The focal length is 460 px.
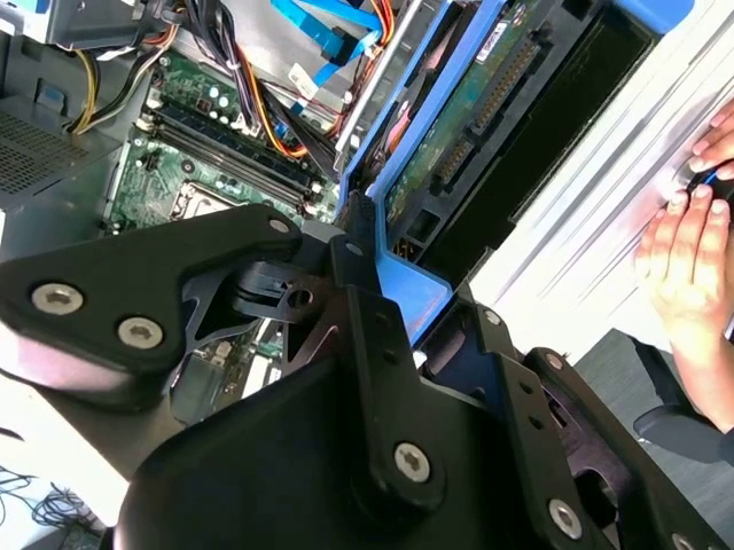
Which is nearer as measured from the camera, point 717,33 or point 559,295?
point 717,33

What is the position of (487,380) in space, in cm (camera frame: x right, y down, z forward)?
(2.7, 2.4, 10.0)

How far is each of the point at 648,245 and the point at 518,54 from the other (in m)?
0.398

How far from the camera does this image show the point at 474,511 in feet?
0.232

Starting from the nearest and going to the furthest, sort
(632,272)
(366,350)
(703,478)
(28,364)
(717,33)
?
1. (28,364)
2. (366,350)
3. (717,33)
4. (632,272)
5. (703,478)

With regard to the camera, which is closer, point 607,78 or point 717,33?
point 607,78

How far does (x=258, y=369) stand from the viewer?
485 mm

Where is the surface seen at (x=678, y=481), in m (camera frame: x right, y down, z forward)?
(1.429, 0.963, 2.052)

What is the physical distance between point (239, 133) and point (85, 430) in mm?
343

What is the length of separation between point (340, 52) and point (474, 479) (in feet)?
0.604

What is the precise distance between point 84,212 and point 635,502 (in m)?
0.425

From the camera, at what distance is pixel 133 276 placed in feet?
0.252

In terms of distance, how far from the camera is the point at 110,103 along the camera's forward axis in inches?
14.21

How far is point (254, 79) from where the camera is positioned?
311 millimetres

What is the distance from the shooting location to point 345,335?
88mm

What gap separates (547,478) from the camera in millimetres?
75

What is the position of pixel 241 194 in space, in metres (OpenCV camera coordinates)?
(-0.111, -0.069, 0.406)

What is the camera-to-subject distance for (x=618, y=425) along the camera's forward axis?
4.17 inches

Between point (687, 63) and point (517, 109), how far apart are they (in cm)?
36.2

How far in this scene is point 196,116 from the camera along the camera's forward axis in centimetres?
36.8

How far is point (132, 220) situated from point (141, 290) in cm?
39.3

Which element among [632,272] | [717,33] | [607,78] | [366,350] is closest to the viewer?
[366,350]

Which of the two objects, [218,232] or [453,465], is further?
[218,232]
